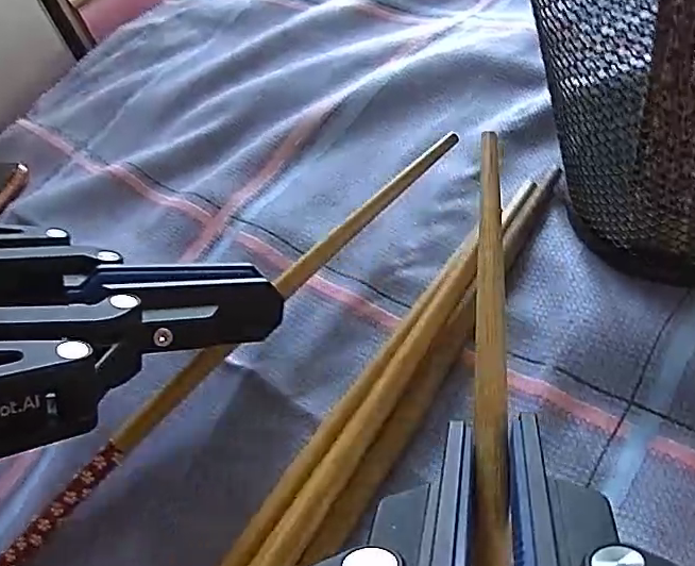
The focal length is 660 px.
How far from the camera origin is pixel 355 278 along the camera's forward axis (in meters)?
0.202

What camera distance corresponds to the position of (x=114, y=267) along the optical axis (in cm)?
18.2

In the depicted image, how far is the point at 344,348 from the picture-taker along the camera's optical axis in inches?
7.35

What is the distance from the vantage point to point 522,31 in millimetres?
258

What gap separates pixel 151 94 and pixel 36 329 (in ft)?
0.822

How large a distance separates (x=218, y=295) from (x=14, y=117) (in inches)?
17.19

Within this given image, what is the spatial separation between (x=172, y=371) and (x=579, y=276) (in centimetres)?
12.9

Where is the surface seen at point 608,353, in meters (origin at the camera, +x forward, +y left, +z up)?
(0.151, -0.064, -0.018)

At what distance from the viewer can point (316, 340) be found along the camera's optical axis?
0.192 metres

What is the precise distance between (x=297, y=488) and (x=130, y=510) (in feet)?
0.190

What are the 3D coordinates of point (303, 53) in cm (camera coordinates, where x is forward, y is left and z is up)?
(31.5, 2.5, 11.4)

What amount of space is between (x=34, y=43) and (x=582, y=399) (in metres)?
0.528

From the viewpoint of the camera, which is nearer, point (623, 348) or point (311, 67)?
point (623, 348)

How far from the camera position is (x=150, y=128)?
0.328m

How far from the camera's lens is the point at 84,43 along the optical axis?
1.961 ft

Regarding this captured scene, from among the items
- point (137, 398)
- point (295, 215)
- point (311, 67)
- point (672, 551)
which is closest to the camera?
point (672, 551)

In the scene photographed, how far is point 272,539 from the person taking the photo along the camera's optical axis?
14.9cm

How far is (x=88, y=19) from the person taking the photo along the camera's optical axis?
585 mm

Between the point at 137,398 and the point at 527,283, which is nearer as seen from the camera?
the point at 527,283

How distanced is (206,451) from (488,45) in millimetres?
194

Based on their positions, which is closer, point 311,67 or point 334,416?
point 334,416

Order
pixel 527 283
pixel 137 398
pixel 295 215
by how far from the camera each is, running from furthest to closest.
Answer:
pixel 295 215 > pixel 137 398 > pixel 527 283

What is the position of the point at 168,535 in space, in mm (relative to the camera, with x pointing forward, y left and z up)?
(168, 52, -69)
